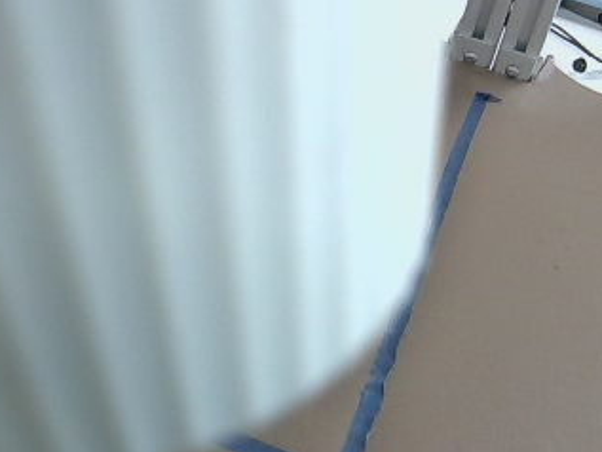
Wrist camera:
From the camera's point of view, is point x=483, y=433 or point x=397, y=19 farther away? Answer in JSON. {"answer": "point x=483, y=433"}
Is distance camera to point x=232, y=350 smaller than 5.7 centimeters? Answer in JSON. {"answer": false}
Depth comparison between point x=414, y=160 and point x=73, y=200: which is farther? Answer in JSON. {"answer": "point x=414, y=160"}
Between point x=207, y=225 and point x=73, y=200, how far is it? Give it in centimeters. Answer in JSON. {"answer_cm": 1.9}
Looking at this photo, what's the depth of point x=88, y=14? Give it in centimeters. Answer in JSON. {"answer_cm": 10.4}
